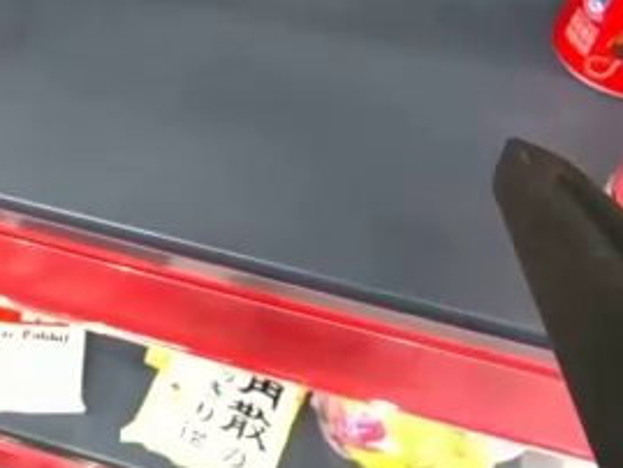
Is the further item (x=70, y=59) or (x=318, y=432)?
(x=318, y=432)

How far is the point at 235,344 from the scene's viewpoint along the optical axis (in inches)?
12.19

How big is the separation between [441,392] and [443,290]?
1.58 inches

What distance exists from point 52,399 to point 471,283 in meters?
0.469

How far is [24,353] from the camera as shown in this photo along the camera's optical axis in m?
0.656

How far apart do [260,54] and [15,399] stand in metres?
0.442

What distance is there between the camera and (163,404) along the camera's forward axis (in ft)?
2.168

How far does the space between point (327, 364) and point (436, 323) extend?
0.044 meters

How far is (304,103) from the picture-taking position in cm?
34.7

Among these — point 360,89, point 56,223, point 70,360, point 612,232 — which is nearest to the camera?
point 612,232

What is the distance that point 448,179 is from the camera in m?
0.334

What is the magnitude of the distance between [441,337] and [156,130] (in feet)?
0.463

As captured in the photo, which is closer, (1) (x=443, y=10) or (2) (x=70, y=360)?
(1) (x=443, y=10)

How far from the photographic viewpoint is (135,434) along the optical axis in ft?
2.141

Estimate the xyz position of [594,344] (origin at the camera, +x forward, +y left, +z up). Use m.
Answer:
(0.109, -0.035, -0.014)

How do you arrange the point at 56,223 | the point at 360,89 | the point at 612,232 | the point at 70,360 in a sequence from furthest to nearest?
the point at 70,360 > the point at 360,89 > the point at 56,223 > the point at 612,232

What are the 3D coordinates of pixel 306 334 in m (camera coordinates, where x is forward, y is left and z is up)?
(0.302, 0.003, -0.038)

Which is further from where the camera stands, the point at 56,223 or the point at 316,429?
the point at 316,429

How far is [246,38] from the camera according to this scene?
36.5cm

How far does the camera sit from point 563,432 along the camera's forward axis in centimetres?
32.0

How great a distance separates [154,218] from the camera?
0.302 metres

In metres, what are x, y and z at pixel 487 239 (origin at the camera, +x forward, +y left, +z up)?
(0.320, -0.065, -0.002)

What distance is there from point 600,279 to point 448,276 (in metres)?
0.203
